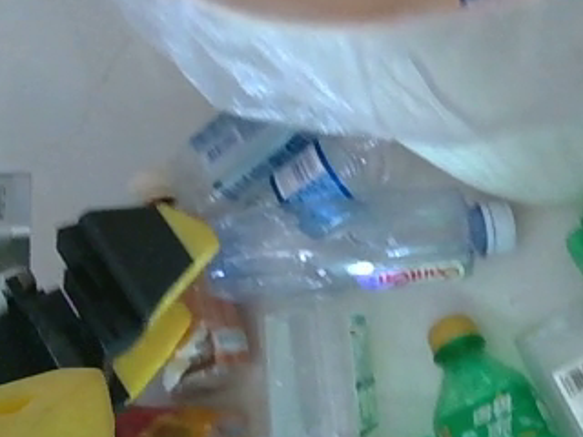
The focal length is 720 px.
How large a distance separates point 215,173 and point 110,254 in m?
0.155

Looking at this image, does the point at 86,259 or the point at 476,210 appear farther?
the point at 476,210

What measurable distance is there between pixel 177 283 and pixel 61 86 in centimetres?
36.6

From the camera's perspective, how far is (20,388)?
0.298 feet

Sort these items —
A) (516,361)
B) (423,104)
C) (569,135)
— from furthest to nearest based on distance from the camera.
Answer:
(516,361) > (569,135) > (423,104)

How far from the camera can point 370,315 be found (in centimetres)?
47.3

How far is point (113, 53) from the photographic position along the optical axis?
2.067 ft

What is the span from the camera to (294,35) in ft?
0.606

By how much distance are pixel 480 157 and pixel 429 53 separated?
15.0cm

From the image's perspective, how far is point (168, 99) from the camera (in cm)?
58.9

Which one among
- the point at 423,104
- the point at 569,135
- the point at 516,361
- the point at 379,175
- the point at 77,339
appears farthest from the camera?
the point at 379,175

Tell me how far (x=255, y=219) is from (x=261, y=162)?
0.037 metres

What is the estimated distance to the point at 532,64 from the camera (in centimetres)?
15.7

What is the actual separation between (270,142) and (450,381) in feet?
0.620

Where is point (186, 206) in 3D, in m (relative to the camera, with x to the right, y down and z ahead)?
(-0.070, -0.009, 0.500)

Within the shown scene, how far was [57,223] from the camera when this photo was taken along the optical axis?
61.6 centimetres

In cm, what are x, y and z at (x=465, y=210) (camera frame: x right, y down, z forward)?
(10.7, -0.5, 43.2)

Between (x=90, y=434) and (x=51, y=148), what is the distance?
580 mm

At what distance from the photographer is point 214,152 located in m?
0.484

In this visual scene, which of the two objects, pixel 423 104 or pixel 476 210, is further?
pixel 476 210

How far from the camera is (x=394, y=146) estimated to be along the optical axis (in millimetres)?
446

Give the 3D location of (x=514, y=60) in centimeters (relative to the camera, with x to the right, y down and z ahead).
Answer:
(5.1, -3.6, 15.7)

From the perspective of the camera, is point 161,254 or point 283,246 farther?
point 283,246
